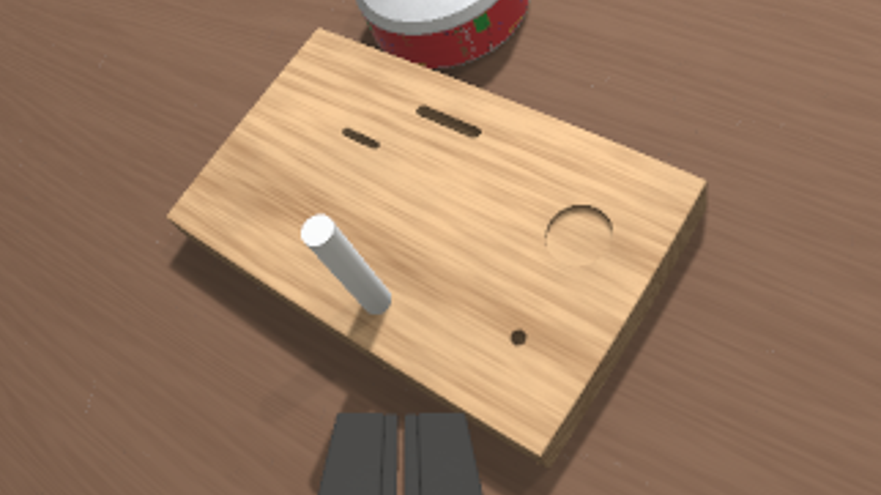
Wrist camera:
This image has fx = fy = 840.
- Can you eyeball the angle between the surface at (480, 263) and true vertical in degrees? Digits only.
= 90
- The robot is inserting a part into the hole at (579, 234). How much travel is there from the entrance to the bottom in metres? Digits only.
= 0.003
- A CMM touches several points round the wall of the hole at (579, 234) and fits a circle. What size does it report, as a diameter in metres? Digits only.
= 0.027
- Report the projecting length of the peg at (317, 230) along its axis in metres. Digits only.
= 0.061
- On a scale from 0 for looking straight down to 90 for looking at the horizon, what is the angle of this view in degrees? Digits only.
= 32
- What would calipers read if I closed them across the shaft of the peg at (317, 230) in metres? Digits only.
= 0.012
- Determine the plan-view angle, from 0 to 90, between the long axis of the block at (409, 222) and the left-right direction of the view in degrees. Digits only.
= 35
